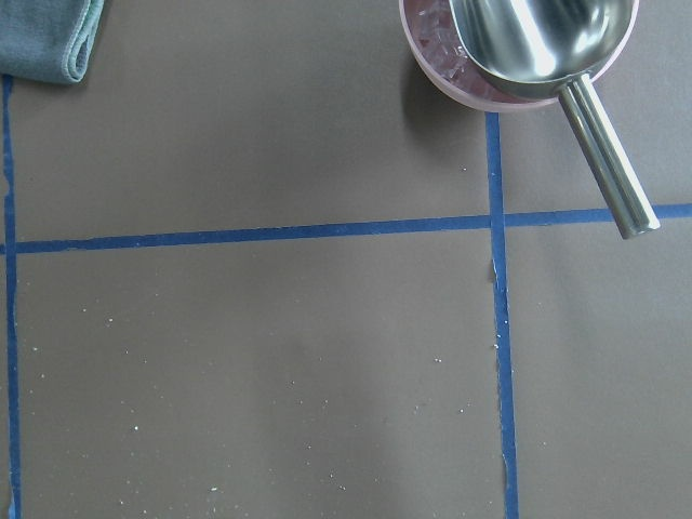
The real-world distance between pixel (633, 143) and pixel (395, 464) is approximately 30.2cm.
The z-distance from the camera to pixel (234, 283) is 40.0cm.
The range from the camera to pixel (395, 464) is 38.4cm.
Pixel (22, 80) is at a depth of 42.1cm.
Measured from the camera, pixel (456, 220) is 38.4cm away.
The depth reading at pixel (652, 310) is 36.9cm.
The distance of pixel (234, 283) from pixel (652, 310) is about 31.8cm.
